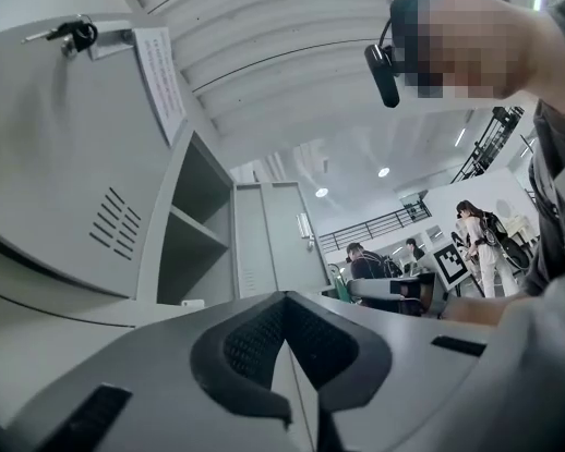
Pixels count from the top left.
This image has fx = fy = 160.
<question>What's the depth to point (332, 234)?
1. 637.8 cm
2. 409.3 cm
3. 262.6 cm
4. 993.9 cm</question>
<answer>1</answer>
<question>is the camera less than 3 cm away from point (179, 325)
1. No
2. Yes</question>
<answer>1</answer>
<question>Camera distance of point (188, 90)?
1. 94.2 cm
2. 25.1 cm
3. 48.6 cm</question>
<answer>1</answer>
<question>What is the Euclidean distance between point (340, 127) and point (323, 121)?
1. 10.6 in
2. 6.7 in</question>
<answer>2</answer>
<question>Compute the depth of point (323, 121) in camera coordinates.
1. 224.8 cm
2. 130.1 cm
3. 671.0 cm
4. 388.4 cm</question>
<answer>2</answer>
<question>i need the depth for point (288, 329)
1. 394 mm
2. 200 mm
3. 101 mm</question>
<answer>3</answer>
